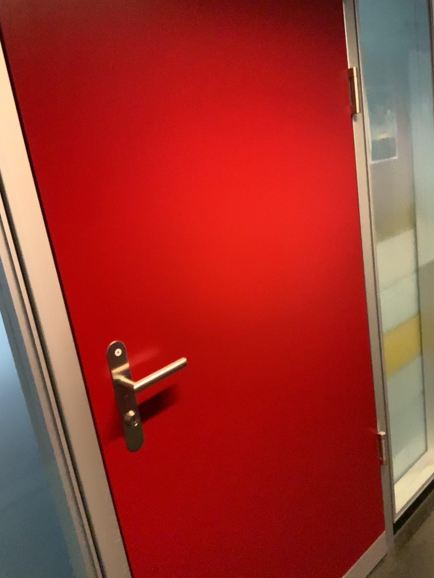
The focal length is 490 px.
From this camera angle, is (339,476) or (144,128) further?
(339,476)

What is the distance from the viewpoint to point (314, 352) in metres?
1.36

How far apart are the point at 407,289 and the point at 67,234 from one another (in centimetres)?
143

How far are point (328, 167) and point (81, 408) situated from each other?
0.90 meters

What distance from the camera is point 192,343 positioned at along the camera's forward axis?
1063 mm

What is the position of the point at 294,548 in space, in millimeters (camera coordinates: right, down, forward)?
(222, 758, 1381)

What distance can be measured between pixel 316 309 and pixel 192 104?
654mm

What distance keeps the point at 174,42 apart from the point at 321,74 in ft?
1.60

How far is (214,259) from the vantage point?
3.57 feet

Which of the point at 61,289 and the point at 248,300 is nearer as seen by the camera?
the point at 61,289

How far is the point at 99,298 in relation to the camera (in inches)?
35.7

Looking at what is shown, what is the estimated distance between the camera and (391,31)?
5.53ft

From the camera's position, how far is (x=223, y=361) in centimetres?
113

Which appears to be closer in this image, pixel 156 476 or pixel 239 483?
pixel 156 476

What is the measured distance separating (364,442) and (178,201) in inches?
42.1

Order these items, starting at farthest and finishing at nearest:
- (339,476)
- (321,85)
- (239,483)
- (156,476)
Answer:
(339,476) > (321,85) > (239,483) > (156,476)

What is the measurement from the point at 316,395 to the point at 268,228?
519 mm

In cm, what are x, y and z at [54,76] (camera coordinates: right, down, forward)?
(-27, -34, 81)

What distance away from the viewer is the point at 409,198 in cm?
186

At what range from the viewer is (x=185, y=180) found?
102 centimetres

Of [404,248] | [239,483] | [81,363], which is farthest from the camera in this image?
[404,248]

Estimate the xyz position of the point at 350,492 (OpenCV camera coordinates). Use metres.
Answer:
(0.43, 0.67, 1.56)

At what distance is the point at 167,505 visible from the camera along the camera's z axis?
1.06 metres
